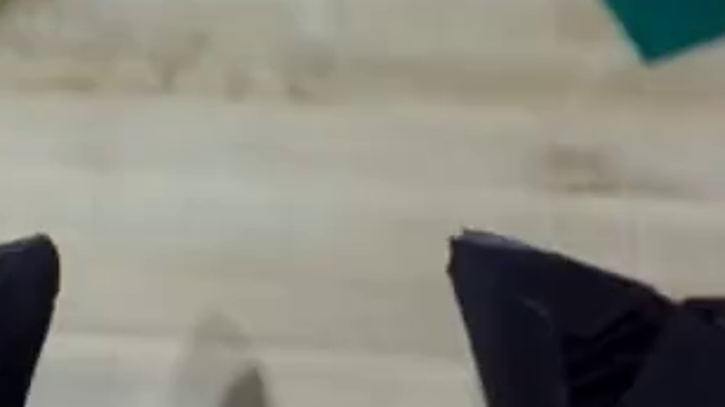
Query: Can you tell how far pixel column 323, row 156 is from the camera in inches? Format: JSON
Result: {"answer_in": 18.1}
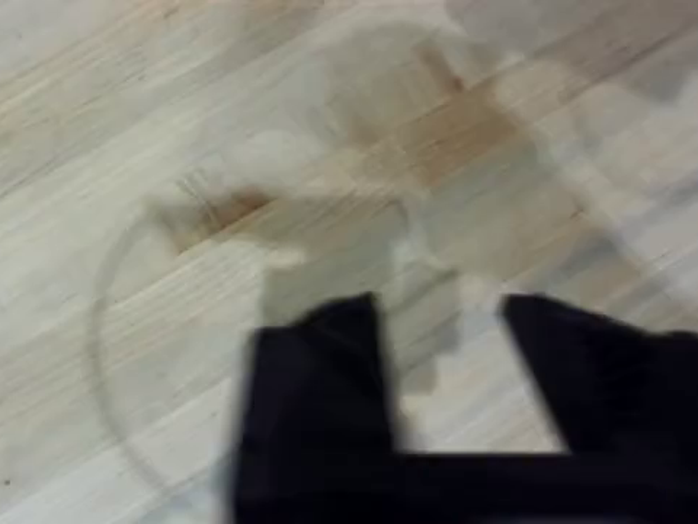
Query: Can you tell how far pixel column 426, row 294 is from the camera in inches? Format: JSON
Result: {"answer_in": 15.3}
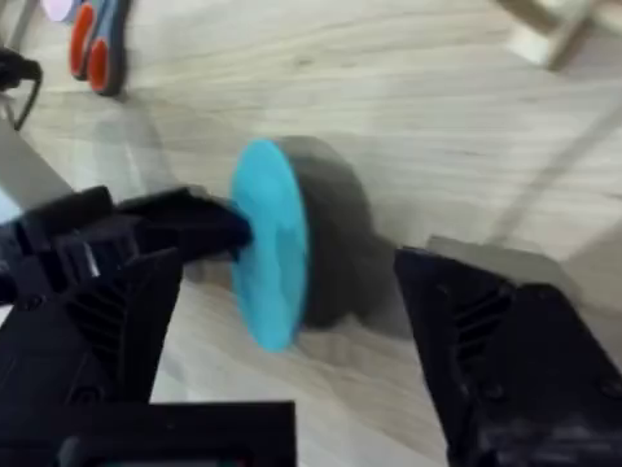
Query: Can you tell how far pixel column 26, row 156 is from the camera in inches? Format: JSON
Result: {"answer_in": 11.6}
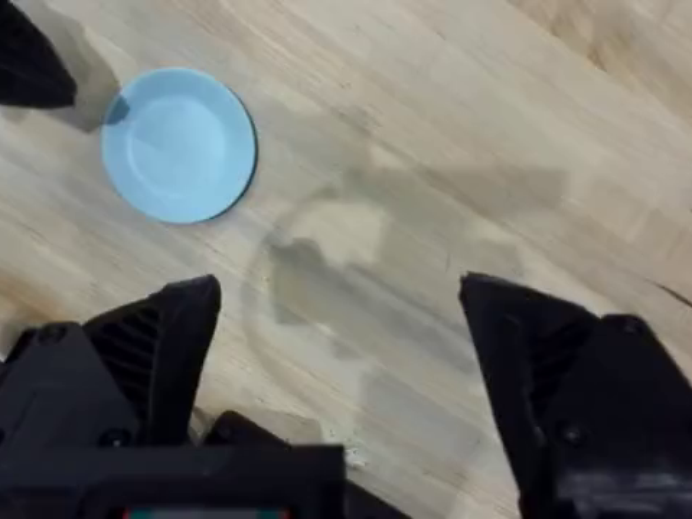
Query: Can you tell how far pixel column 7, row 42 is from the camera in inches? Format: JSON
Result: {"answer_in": 11.4}
